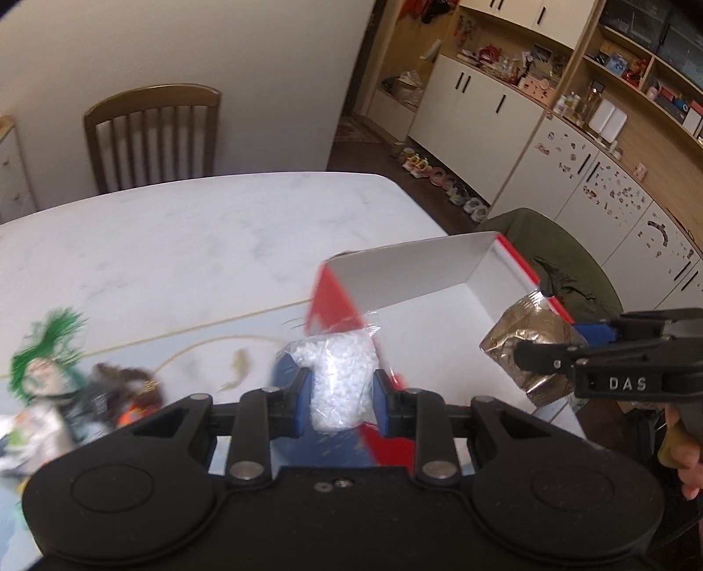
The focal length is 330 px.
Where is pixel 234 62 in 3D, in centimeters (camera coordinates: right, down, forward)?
(-37.2, -79.9, 84.2)

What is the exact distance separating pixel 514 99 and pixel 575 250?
152.3cm

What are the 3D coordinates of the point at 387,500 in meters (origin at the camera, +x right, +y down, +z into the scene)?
(0.008, 0.037, 0.053)

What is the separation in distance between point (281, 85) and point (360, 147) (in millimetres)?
1566

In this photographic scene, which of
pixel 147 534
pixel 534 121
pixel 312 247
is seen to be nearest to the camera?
pixel 147 534

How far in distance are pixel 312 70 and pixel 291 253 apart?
0.975m

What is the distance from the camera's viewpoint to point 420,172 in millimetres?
2319

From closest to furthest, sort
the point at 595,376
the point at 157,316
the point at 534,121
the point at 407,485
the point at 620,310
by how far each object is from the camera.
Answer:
the point at 407,485, the point at 595,376, the point at 157,316, the point at 620,310, the point at 534,121

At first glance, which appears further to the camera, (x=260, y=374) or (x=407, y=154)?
(x=407, y=154)

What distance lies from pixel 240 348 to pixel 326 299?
0.111 meters

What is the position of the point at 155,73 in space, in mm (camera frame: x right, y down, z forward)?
(-604, -724, 725)

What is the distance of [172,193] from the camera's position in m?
0.456

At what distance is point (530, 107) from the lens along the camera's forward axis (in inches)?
59.62

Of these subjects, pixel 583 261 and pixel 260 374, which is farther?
pixel 583 261

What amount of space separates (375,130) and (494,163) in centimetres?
129.4

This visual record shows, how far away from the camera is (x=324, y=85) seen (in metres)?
1.081

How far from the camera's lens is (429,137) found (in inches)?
89.76

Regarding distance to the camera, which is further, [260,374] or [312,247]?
[312,247]

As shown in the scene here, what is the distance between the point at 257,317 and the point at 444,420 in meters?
0.307

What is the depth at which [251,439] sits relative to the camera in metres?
0.072

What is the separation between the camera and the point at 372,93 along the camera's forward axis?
2.645m

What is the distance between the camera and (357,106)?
280.4 cm

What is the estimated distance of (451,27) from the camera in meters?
1.734
